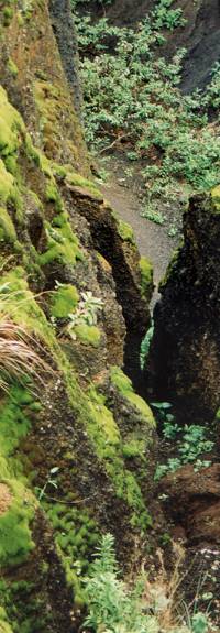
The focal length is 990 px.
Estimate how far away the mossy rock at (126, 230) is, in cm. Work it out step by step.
Edges: (122, 220), (130, 242)
Physical size: about 28.5 cm
Size in the image = sqrt((130 - 122)^2 + (242 - 220)^2) = 23 px
Depth = focal length * physical size / size in the image = 990 * 28.5 / 23 = 1226.7 cm
